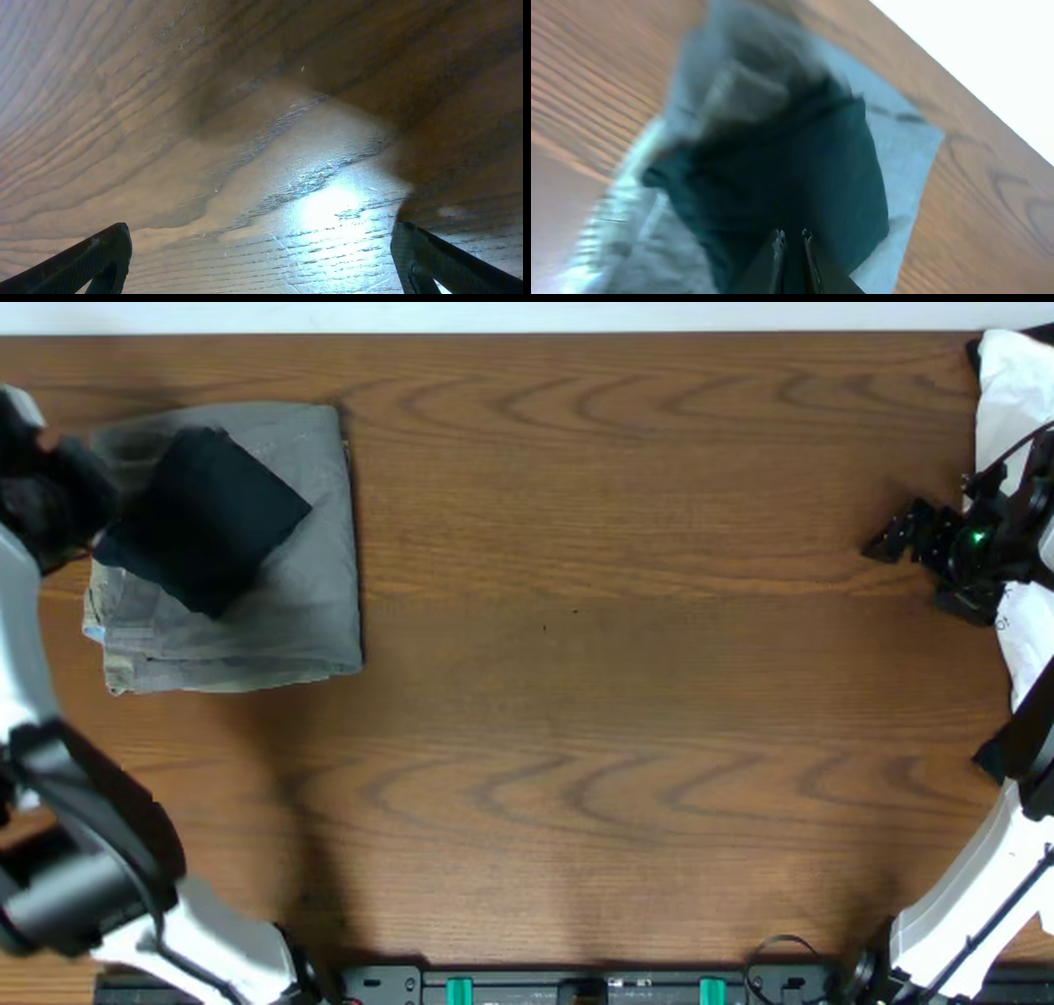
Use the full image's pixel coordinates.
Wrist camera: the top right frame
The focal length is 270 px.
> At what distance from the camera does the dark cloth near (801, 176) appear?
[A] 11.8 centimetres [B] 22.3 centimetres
[B] 22.3 centimetres
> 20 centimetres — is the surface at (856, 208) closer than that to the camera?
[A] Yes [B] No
[B] No
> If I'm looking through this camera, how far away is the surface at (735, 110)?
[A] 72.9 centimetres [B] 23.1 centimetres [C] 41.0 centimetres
[B] 23.1 centimetres
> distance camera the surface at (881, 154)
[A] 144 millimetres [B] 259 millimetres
[B] 259 millimetres
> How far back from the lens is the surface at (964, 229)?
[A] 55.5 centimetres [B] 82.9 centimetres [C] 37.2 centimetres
[C] 37.2 centimetres
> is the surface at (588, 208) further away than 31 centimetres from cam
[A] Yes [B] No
[B] No
